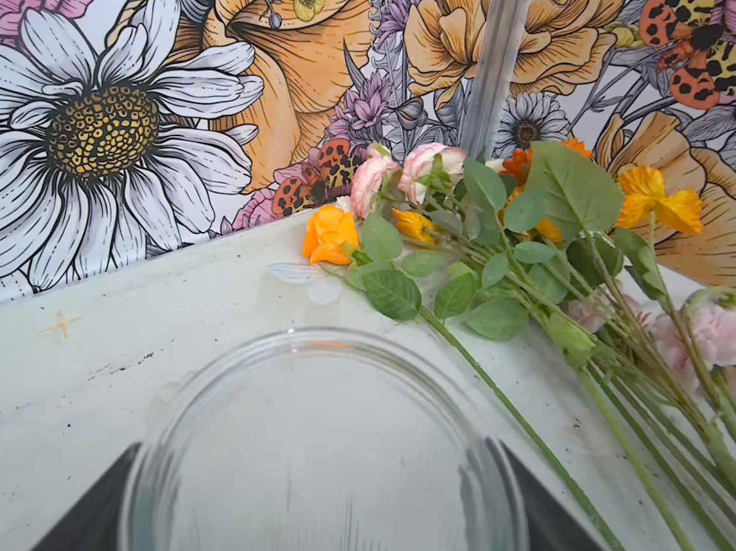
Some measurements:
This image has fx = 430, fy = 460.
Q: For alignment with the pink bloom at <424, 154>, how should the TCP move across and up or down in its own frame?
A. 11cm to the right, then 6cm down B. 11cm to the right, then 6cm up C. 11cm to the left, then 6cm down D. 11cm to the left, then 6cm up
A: A. 11cm to the right, then 6cm down
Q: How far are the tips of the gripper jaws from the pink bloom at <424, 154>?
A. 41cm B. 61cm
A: A. 41cm
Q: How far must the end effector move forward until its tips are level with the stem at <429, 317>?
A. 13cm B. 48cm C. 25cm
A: C. 25cm
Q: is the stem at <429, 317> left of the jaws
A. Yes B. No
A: B. No
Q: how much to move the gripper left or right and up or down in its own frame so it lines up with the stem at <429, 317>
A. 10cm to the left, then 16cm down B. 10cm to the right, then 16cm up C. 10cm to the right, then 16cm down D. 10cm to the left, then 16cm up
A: C. 10cm to the right, then 16cm down
